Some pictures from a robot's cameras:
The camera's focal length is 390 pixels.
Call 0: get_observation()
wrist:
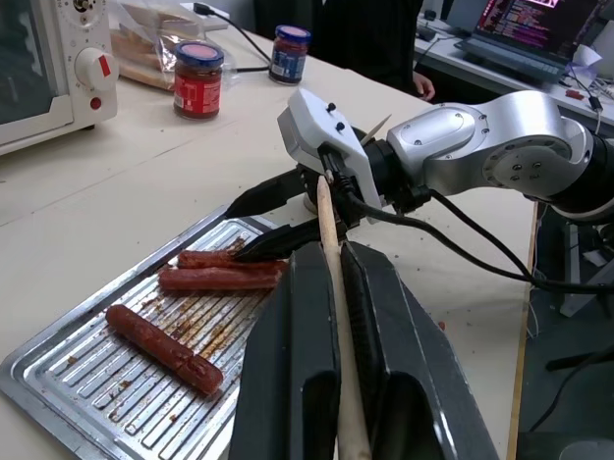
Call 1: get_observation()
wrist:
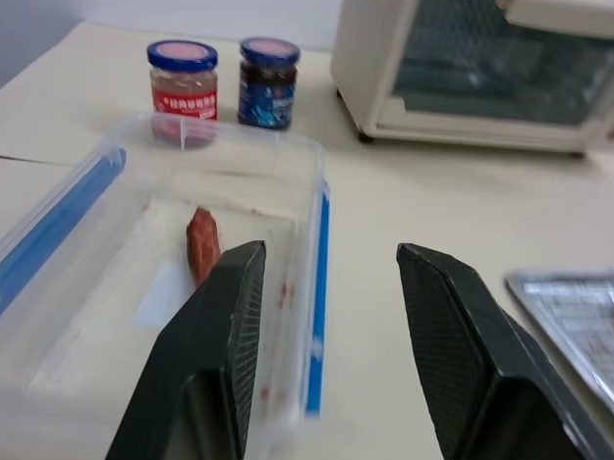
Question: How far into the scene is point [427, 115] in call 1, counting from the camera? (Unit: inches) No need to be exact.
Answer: 15 inches

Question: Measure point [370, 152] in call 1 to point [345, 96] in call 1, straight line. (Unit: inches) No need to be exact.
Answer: 4 inches

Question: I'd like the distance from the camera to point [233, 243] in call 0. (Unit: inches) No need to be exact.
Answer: 14 inches

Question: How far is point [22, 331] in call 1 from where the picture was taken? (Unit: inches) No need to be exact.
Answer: 7 inches

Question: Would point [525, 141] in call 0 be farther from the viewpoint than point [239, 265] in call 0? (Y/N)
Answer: N

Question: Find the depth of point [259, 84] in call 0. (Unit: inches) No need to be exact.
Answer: 26 inches

